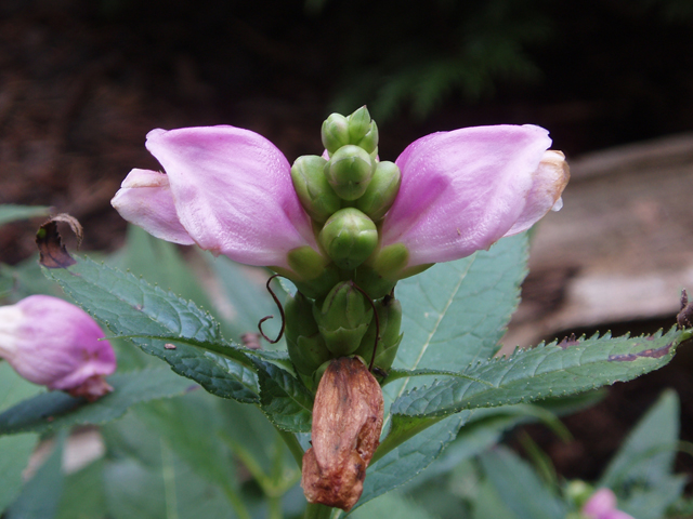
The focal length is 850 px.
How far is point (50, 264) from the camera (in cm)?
14.4
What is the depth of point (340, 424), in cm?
12.2
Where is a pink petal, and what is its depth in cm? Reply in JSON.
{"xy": [467, 190], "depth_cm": 12.6}
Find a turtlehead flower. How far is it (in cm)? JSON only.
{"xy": [342, 185], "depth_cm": 12.7}
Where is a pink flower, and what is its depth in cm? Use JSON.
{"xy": [218, 196], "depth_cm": 12.4}
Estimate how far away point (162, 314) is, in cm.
13.9
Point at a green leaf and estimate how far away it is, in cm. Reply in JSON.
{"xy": [543, 374], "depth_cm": 12.7}
